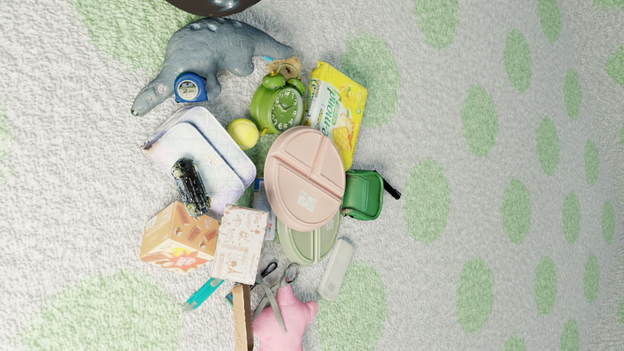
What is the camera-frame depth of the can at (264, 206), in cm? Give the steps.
Opposite edges: (254, 182), (274, 239)
Physical size across the line of sight: about 12.8 cm
Apparent size = sqrt((274 - 254)^2 + (239 - 182)^2) = 60 px
Focal length: about 450 px
Depth = focal length * physical size / apparent size = 450 * 12.8 / 60 = 96.0 cm
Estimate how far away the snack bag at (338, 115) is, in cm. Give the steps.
Opposite edges: (319, 60), (347, 170)
Physical size across the line of sight: about 27.1 cm
Apparent size = sqrt((347 - 319)^2 + (170 - 60)^2) = 114 px
Depth = focal length * physical size / apparent size = 450 * 27.1 / 114 = 107.0 cm
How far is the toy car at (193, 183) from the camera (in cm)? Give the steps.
Opposite edges: (179, 158), (203, 214)
Physical size across the line of sight: about 10.5 cm
Apparent size = sqrt((203 - 179)^2 + (214 - 158)^2) = 61 px
Depth = focal length * physical size / apparent size = 450 * 10.5 / 61 = 77.5 cm
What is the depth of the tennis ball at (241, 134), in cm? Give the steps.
Opposite edges: (233, 120), (254, 146)
Physical size across the line of sight: about 6.7 cm
Apparent size = sqrt((254 - 233)^2 + (146 - 120)^2) = 33 px
Depth = focal length * physical size / apparent size = 450 * 6.7 / 33 = 91.4 cm
